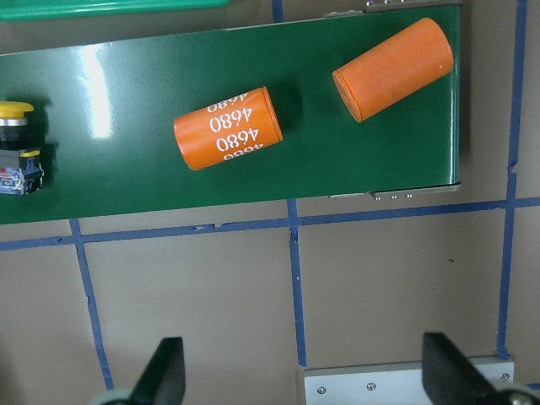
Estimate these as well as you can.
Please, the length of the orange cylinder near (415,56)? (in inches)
3
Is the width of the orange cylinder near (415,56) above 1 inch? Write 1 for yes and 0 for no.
1
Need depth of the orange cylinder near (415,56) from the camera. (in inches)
12
